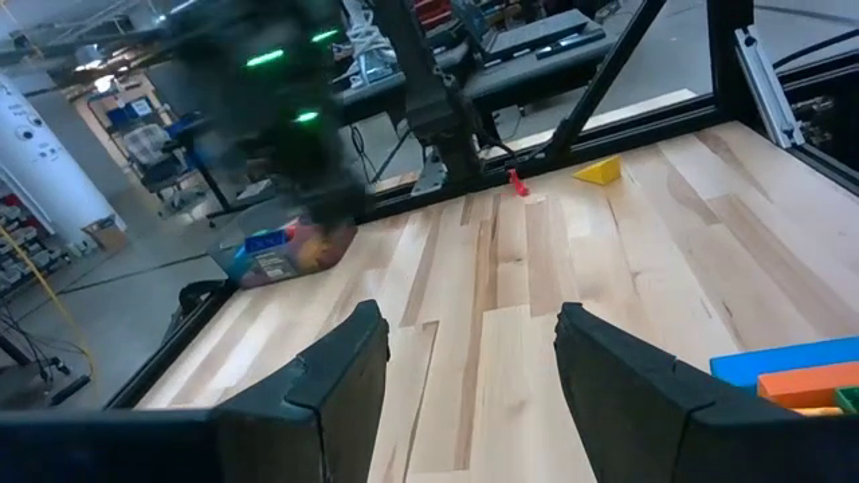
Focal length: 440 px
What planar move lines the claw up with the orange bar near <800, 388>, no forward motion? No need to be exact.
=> 0.18 m to the right; 0.09 m down.
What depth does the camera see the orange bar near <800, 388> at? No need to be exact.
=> 0.22 m.
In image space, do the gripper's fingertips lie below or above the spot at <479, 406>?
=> Above.
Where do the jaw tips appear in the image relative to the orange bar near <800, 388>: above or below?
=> Above.
